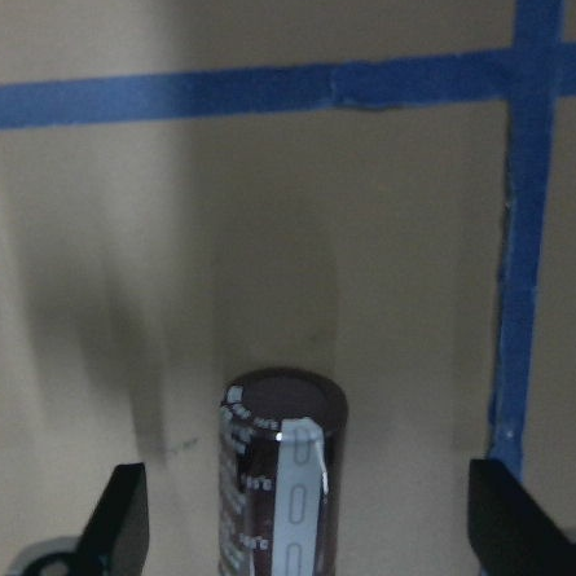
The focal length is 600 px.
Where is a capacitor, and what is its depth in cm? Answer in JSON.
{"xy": [281, 414], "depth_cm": 13.2}
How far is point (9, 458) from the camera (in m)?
0.17
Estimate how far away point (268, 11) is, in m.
0.13
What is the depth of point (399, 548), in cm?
17.0
